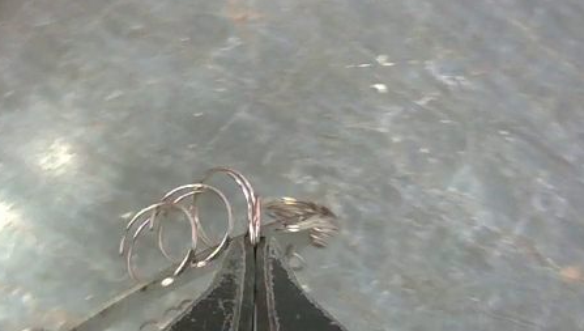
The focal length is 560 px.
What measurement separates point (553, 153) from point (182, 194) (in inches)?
12.92

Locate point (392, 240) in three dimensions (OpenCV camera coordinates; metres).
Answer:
(0.082, 0.061, 0.466)

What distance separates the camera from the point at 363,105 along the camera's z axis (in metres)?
0.481

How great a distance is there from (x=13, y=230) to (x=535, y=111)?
1.467ft

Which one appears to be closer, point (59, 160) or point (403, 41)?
point (59, 160)

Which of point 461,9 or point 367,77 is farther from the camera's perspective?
point 461,9

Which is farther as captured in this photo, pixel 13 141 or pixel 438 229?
pixel 438 229

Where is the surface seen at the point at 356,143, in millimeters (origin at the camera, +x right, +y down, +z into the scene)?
(53, -18, 473)

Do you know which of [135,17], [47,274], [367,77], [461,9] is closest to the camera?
[47,274]

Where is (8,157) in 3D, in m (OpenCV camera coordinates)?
(-0.213, -0.006, 0.412)

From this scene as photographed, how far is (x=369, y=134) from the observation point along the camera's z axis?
0.477m

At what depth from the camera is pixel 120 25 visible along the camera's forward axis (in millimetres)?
447

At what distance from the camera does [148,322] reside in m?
0.412

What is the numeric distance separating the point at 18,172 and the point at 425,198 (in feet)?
1.063

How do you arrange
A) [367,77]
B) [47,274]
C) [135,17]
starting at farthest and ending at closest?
1. [367,77]
2. [135,17]
3. [47,274]

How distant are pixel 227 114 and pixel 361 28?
14.0 cm

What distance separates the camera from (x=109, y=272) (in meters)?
0.414

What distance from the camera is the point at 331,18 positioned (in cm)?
48.8

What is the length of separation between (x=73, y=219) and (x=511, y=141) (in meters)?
0.373

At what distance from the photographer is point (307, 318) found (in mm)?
93

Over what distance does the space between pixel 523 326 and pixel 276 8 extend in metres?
0.338

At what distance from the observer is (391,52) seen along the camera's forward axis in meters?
0.495

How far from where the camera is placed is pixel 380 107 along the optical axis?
0.483 m
